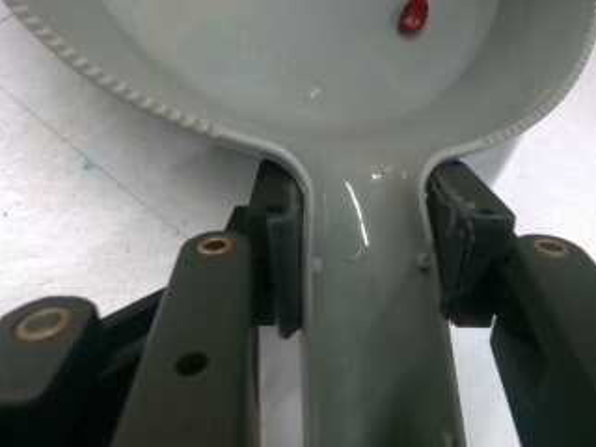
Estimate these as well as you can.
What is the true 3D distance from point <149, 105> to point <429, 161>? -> Estimated: 6.0 cm.
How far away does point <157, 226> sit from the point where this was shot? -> Looks like 11.3 cm.
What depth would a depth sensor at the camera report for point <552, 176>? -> Its depth is about 13.7 cm.
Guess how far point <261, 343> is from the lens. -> Roughly 11.1 cm from the viewpoint.
